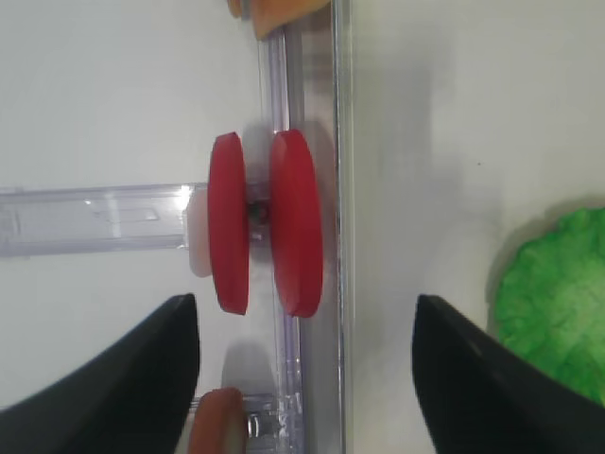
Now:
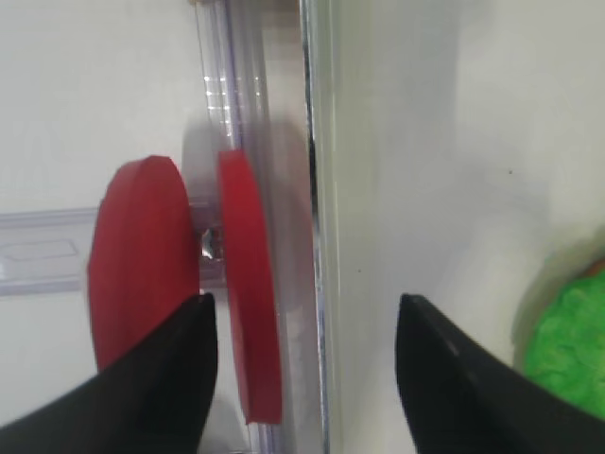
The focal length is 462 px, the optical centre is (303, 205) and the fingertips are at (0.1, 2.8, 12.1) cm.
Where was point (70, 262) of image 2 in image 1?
[155, 225]
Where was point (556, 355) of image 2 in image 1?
[517, 303]
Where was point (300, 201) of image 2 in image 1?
[325, 186]
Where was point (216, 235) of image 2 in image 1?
[262, 206]
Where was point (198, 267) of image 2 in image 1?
[248, 230]
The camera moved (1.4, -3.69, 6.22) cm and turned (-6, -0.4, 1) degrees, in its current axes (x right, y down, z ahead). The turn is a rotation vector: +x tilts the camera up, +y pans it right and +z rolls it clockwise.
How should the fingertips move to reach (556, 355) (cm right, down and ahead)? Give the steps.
In image 1: (517, 303)
Lens distortion: small
Corrected for the turn = (517, 303) rotated by (6, 0.4, -1) degrees = (519, 250)
Disparity in y = 250 - 355 = -105 px
Pixels from centre = 250 - 205 = 45 px
Depth = (focal length * move down - pixels from centre * move ahead) / disparity = (462 * (-3.69) - 45 * 6.22) / (-105) = (-1704.78 - 279.9) / (-105) = -1984.68 / (-105) = 18.9 cm
Right of the camera ~ 10.2 cm
Down from the camera ~ 6.0 cm
Offset = (right, down, depth) - fingertips = (10.2, 6.0, 18.9) - (0.1, 2.8, 12.1) = (10.1, 3.2, 6.8) cm
Would the fingertips close on that exact spot? no
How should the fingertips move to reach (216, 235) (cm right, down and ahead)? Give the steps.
In image 1: (262, 206)
Lens distortion: small
Corrected for the turn = (262, 206) rotated by (6, 0.4, -1) degrees = (265, 158)
Disparity in y = 158 - 235 = -77 px
Pixels from centre = 158 - 205 = -47 px
Depth = (focal length * move down - pixels from centre * move ahead) / disparity = (462 * (-3.69) - (-47) * 6.22) / (-77) = (-1704.78 - (-292.34)) / (-77) = -1412.44 / (-77) = 18.3 cm
Right of the camera = (x - centre x) * depth / focal length = (216 - 303) * 18.3 / 462 = -3.4 cm
Down from the camera = (y - centre y) * depth / focal length = (235 - 205) * 18.3 / 462 = 1.2 cm
Offset = (right, down, depth) - fingertips = (-3.4, 1.2, 18.3) - (0.1, 2.8, 12.1) = (-3.5, -1.6, 6.2) cm
Would the fingertips close on that exact spot? no
